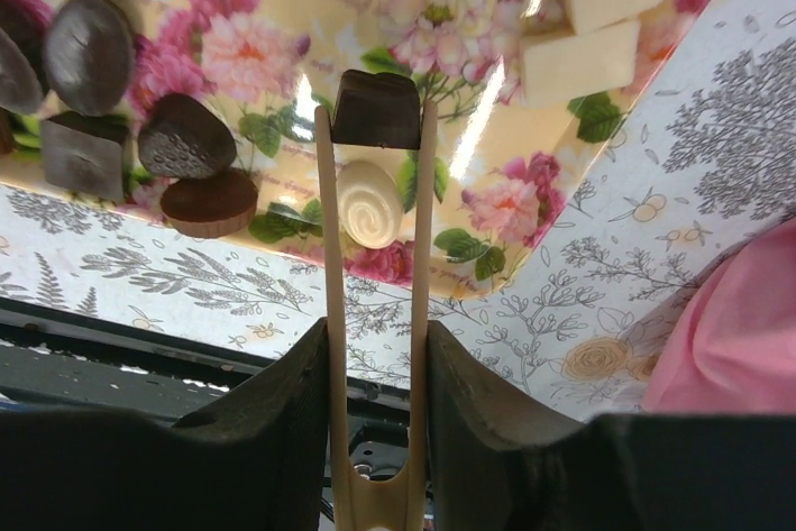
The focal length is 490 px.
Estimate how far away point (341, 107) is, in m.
0.146
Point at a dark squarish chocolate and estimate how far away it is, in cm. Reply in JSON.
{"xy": [85, 144], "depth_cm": 16.8}
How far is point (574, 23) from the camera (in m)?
0.149
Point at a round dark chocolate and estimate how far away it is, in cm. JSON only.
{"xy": [89, 42], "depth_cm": 14.6}
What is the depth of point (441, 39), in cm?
16.5
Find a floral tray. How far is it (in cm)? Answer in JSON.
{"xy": [254, 51], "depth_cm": 16.5}
